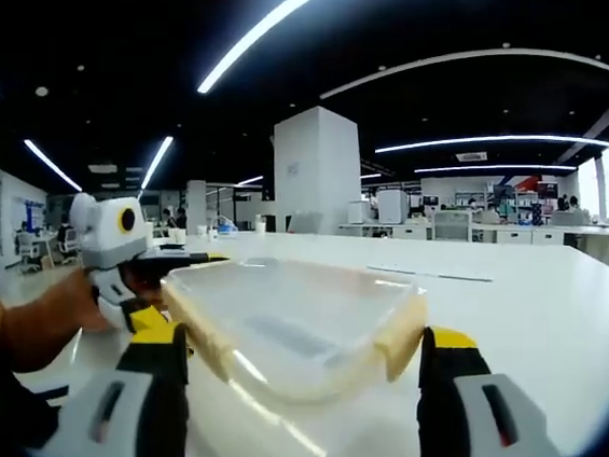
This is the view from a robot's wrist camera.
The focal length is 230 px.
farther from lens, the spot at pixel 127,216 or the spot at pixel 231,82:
the spot at pixel 231,82
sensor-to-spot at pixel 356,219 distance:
289 centimeters
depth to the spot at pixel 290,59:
219 centimeters
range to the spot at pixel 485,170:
444 centimeters
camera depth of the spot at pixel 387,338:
9 centimeters
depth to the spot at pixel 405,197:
255 centimeters
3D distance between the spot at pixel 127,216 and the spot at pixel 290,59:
285 centimeters
